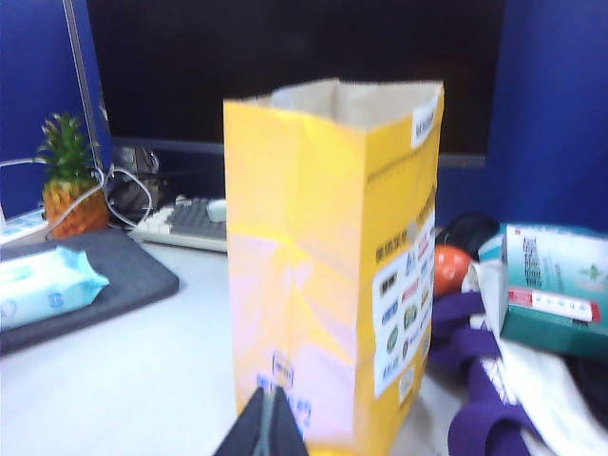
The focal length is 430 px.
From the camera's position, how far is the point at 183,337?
512mm

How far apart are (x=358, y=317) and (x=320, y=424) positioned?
0.091 m

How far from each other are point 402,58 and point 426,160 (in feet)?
1.106

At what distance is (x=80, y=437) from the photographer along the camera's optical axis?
1.232 feet

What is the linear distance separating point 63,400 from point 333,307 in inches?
13.12

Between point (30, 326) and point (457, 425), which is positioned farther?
point (30, 326)

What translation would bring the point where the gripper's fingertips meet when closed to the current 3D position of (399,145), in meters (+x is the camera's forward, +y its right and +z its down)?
(0.122, 0.054, -0.078)

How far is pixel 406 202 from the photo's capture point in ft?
0.786

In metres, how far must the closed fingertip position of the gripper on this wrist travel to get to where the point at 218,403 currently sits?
0.351

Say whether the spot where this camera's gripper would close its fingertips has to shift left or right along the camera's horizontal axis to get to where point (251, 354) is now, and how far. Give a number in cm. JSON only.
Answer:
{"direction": "left", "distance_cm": 3.1}

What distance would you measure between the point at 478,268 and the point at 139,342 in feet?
1.297

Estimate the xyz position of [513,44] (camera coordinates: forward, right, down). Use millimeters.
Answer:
(603, 283, -253)

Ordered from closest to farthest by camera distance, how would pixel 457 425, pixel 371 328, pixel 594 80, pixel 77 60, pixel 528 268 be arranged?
pixel 371 328 < pixel 457 425 < pixel 528 268 < pixel 594 80 < pixel 77 60

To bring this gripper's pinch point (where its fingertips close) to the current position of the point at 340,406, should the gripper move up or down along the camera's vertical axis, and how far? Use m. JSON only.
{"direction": "down", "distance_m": 0.071}

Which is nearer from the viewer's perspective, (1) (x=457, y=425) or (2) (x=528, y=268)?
(1) (x=457, y=425)

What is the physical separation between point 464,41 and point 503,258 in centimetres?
26.2

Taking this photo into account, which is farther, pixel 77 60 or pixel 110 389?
pixel 77 60

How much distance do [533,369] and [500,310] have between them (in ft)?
0.195

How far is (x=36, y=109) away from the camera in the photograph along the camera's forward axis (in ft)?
2.758

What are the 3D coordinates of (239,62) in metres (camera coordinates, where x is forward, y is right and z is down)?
(0.628, -0.101, -0.238)

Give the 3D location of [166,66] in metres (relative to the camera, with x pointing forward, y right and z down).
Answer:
(0.674, -0.222, -0.248)

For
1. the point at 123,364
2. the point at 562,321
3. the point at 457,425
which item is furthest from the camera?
the point at 123,364

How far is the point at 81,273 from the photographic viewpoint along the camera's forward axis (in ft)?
1.771

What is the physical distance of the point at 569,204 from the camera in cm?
65.3

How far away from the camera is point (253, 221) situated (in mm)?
252

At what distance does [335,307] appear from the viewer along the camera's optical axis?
23.6 cm

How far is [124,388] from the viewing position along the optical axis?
434mm
